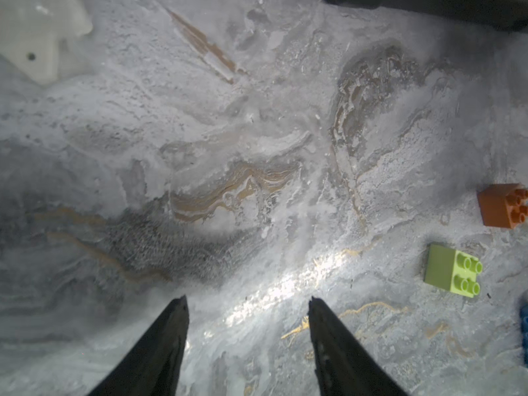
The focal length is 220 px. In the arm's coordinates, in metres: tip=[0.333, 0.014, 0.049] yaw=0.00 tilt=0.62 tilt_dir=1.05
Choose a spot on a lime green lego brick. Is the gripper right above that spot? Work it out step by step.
Lime green lego brick: at (453, 269)
Where the gripper would land: (226, 280)
Gap right in the image ≈ 0.180 m
Gap up in the image ≈ -0.008 m (measured parallel to the ground, though from here the point appears above the landing spot)
Image right, in the arm's axes = (cos(yaw), sin(yaw)) = (cos(0.00), sin(0.00)) = (1.000, 0.000)
Image up, in the arm's axes = (-sin(yaw), cos(yaw)) = (0.000, 1.000)
Move = gap right × image right + gap up × image up = 0.180 × (1.000, 0.000) + (-0.008) × (0.000, 1.000) = (0.180, -0.008) m
New position = tip + move = (0.333, 0.014) + (0.180, -0.008) = (0.513, 0.006) m
Length of the move = √(0.180² + (-0.008)²) = 0.180 m
Lined up (within 0.02 m)? 0.180 ≥ 0.02, so no
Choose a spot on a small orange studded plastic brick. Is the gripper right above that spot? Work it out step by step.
Small orange studded plastic brick: at (505, 211)
Where the gripper would land: (226, 280)
Gap right in the image ≈ 0.258 m
Gap up in the image ≈ 0.033 m
Image right, in the arm's axes = (cos(yaw), sin(yaw)) = (cos(0.00), sin(0.00)) = (1.000, 0.000)
Image up, in the arm's axes = (-sin(yaw), cos(yaw)) = (0.000, 1.000)
Move = gap right × image right + gap up × image up = 0.258 × (1.000, 0.000) + 0.033 × (0.000, 1.000) = (0.258, 0.033) m
New position = tip + move = (0.333, 0.014) + (0.258, 0.033) = (0.591, 0.047) m
Length of the move = √(0.258² + 0.033²) = 0.260 m
Lined up (within 0.02 m)? 0.260 ≥ 0.02, so no
